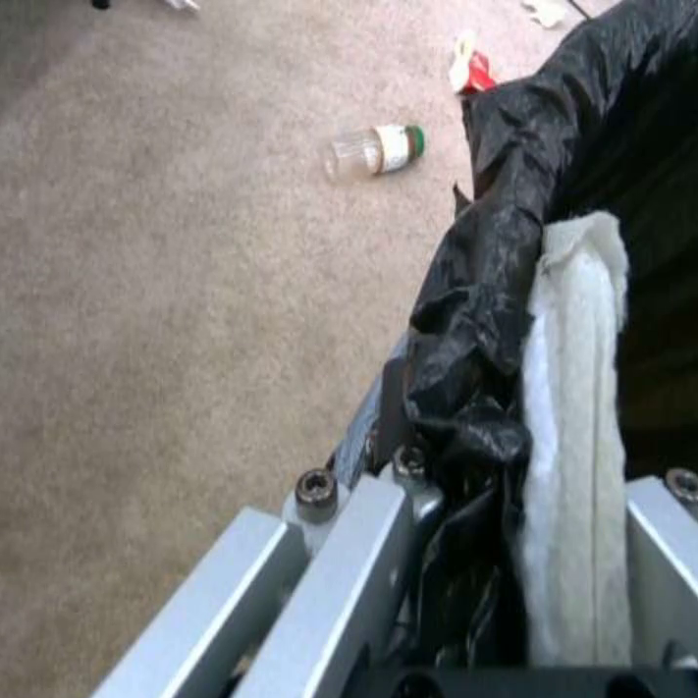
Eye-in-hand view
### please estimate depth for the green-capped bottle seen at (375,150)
73.3 centimeters

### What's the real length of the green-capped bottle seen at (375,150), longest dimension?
16.2 centimeters

